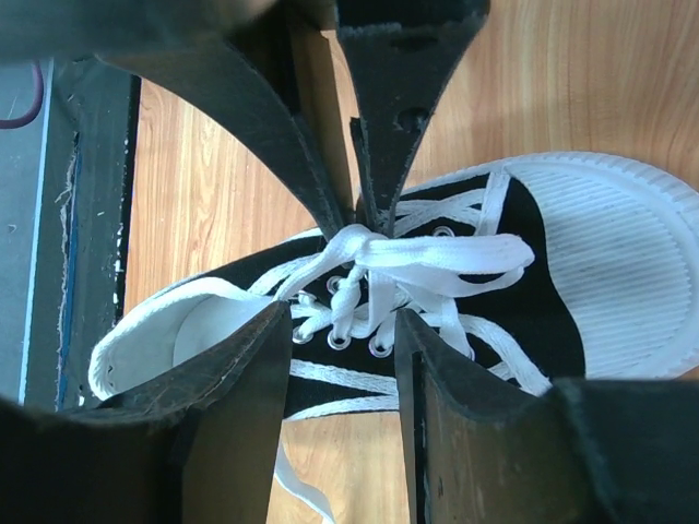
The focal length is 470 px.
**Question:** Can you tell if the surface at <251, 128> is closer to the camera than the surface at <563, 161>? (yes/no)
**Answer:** Yes

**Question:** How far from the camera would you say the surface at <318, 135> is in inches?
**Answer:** 4.5

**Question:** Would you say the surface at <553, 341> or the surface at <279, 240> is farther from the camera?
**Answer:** surface at <279, 240>

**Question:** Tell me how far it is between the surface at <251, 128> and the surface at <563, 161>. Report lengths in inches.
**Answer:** 4.2

